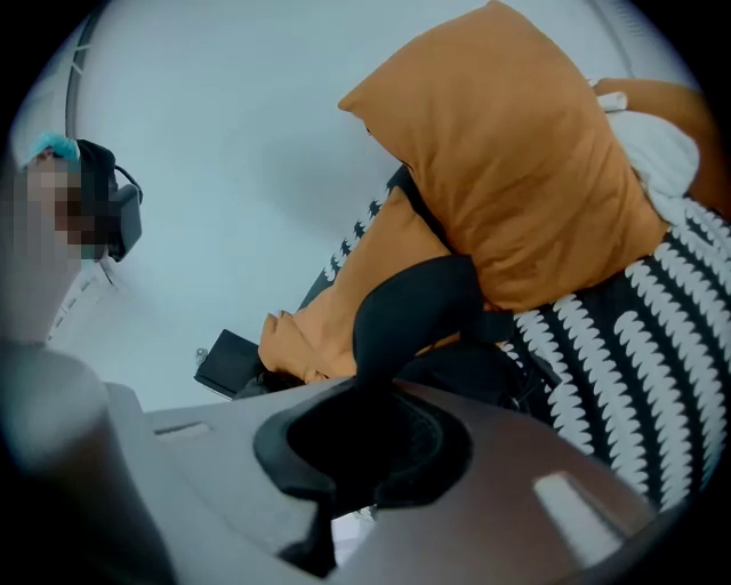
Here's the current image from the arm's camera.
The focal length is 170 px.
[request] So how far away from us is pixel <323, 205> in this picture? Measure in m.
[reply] 0.435 metres
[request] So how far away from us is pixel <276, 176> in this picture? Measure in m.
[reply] 0.387 metres
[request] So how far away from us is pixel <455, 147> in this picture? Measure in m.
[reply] 0.190 metres
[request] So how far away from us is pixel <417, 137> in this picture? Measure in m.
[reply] 0.211 metres
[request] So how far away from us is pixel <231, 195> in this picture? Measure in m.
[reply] 0.423 metres
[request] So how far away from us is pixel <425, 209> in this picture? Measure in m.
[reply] 0.320 metres
